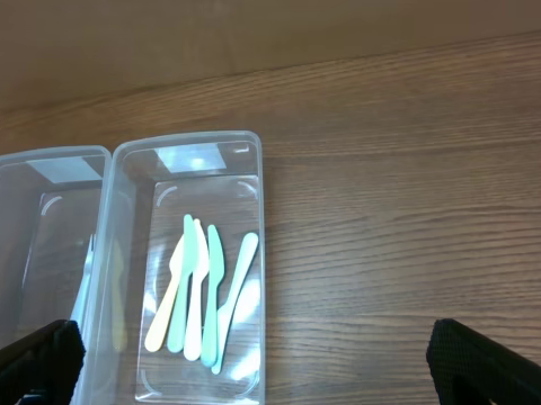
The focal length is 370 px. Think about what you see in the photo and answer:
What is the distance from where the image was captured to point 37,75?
0.559m

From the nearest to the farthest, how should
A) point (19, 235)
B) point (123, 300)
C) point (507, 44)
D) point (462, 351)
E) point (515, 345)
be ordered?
point (462, 351) < point (515, 345) < point (123, 300) < point (19, 235) < point (507, 44)

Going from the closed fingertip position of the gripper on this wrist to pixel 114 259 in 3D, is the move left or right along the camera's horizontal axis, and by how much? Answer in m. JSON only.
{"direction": "left", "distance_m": 0.183}

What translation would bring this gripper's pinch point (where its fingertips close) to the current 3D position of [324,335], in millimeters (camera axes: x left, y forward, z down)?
(-68, 338, 122)

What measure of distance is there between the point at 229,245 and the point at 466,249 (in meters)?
0.291

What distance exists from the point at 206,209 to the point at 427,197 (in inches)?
11.47

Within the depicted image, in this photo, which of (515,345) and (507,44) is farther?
(507,44)

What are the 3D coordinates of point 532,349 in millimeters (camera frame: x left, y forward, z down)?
(-281, 406, 158)

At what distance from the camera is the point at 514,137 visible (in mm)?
495

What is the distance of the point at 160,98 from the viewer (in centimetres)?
59.2

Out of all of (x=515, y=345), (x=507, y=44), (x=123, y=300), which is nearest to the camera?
(x=515, y=345)

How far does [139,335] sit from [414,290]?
343mm

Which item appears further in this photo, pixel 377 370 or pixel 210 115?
pixel 210 115

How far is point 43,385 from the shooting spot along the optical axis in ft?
0.256

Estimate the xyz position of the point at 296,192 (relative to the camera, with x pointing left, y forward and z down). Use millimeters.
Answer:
(-35, 503, -13)

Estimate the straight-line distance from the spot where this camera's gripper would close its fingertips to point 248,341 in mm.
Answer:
369

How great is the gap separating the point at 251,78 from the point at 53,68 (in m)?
0.310

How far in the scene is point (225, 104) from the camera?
57.1 centimetres

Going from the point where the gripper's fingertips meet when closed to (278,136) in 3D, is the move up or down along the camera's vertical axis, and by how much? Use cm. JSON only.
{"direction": "up", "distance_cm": 13.1}

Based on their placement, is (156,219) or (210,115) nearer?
(156,219)

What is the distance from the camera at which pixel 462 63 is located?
547mm

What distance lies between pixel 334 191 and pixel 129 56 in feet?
1.194

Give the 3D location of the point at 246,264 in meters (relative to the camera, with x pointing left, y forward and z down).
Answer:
(0.031, 0.465, 0.079)

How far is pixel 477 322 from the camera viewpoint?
42.1cm

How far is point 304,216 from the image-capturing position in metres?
0.489

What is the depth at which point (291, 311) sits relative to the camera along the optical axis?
447mm

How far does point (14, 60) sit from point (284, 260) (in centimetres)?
49.8
